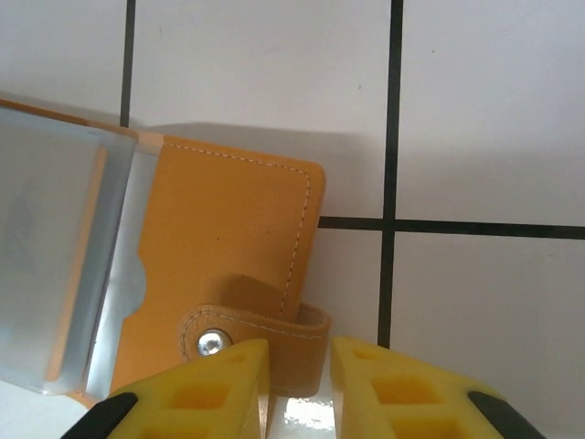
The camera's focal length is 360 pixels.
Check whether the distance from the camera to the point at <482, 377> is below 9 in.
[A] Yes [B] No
[A] Yes
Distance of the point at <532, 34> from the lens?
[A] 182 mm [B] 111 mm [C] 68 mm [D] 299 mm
[B] 111 mm
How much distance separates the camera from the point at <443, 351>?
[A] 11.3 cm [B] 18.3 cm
[A] 11.3 cm
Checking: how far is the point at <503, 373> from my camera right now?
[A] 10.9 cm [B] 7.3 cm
[A] 10.9 cm
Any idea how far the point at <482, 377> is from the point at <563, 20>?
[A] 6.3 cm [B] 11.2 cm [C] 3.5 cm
[B] 11.2 cm
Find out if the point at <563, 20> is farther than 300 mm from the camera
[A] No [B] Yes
[A] No
